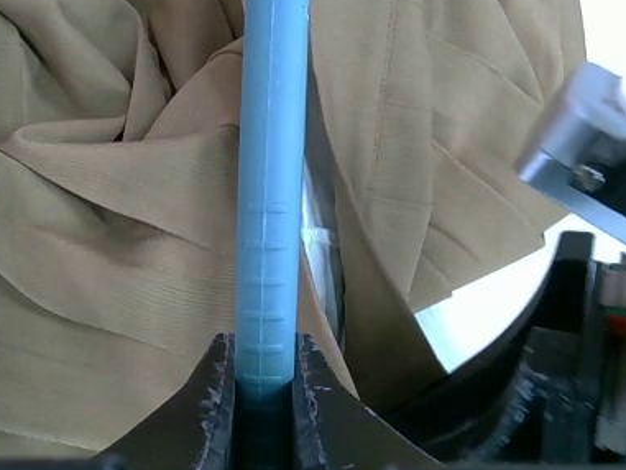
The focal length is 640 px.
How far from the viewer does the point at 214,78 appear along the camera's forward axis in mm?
291

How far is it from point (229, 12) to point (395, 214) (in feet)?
0.43

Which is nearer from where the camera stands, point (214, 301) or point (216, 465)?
point (216, 465)

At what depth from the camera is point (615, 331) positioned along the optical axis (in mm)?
178

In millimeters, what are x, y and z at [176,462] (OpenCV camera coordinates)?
(-16, 27, 75)

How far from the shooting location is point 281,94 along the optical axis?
0.11 m

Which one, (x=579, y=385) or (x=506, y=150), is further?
(x=506, y=150)

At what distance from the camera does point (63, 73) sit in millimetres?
281

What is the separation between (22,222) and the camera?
25.1 cm

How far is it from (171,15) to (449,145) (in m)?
0.16

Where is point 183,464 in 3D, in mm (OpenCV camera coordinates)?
(-15, 27, 74)

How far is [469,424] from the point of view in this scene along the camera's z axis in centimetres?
20.2

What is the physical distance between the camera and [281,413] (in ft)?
0.38

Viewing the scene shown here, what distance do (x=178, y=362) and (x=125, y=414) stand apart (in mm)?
30

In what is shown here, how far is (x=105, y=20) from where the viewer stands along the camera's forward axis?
28.6 centimetres

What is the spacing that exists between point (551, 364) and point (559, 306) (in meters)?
0.03

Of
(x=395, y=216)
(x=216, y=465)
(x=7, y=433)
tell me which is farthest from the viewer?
(x=395, y=216)

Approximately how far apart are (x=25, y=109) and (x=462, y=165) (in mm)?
216

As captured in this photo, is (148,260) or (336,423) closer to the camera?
(336,423)

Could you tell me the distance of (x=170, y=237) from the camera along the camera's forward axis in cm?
27.1

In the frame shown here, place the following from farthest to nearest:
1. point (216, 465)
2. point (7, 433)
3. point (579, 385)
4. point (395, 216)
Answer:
point (395, 216) > point (7, 433) > point (579, 385) > point (216, 465)

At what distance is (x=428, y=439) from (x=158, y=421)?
0.15m

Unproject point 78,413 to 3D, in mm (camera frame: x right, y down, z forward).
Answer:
(-96, 73, 252)
